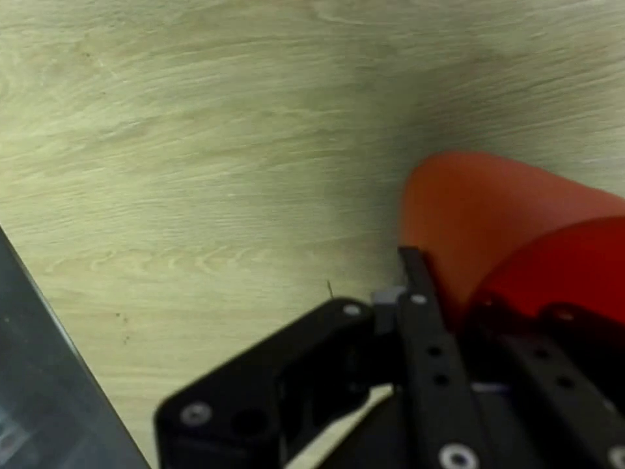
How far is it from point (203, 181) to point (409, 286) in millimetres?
249

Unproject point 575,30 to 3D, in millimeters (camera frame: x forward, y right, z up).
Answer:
(250, 140, 108)

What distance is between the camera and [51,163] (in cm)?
37.9

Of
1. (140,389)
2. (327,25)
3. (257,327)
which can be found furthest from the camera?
(140,389)

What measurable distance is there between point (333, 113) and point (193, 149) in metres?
0.107

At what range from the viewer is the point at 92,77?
1.088ft

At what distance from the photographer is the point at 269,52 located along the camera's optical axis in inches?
11.60

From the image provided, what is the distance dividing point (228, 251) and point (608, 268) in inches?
10.84

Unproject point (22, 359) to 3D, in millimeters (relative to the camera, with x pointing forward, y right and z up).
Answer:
(545, -324, -140)

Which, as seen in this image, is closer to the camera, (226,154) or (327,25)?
(327,25)

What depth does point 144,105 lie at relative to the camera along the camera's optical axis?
33.4 cm

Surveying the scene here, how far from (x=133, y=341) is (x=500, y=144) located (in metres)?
0.375

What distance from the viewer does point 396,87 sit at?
0.942 ft

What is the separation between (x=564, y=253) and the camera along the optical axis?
0.183 meters

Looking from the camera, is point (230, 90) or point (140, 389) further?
point (140, 389)

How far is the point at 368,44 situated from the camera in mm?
278

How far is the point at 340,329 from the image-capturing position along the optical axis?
0.112m

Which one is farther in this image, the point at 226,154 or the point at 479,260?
the point at 226,154

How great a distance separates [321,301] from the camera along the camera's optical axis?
1.270 ft

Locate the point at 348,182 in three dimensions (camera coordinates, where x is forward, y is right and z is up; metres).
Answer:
(0.327, 0.025, 0.036)

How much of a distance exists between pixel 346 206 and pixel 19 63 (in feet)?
0.811

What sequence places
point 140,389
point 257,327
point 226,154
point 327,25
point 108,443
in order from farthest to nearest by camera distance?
point 108,443 → point 140,389 → point 257,327 → point 226,154 → point 327,25

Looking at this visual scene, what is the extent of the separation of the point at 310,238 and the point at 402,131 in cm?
10.6
